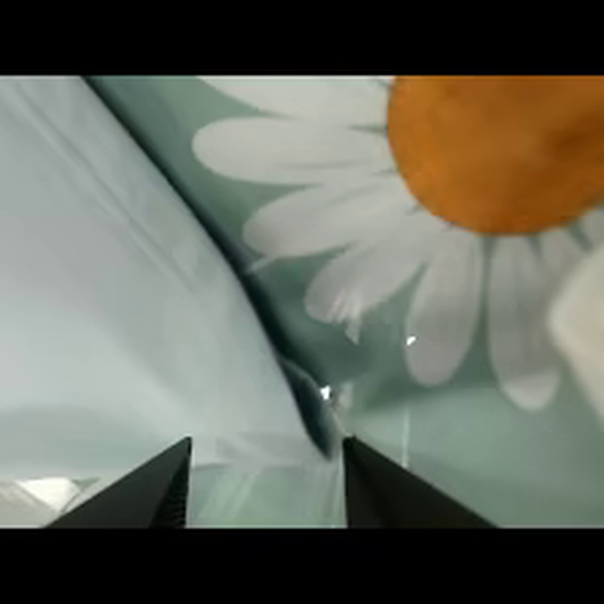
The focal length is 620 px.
Estimate the real-world distance between the spot at (287, 292) and the spot at (17, 187).
A: 52 millimetres
B: 143 millimetres
C: 86 millimetres
C
Determine whether the spot at (384, 430) is positioned at a distance of less than 130 millimetres from the camera.
A: No
B: Yes
A
Estimate the distance between the camera and the spot at (486, 346).
A: 317 millimetres
B: 149 millimetres
B
Give me the depth of the spot at (287, 292).
A: 91 millimetres
B: 166 millimetres
C: 306 millimetres
B
Depth check: which is nearer the camera, the spot at (362, 389) or the spot at (260, 149)?
A: the spot at (260, 149)
B: the spot at (362, 389)
A
Distance of the spot at (17, 187) from the lens?
A: 286 millimetres
B: 450 millimetres
C: 182 millimetres
C
Please report the distance between the lens and the spot at (373, 430).
A: 192 millimetres
B: 126 millimetres
A
Give me the direct distance from the spot at (260, 149) to the spot at (362, 389).
A: 77 millimetres
B: 36 millimetres
A
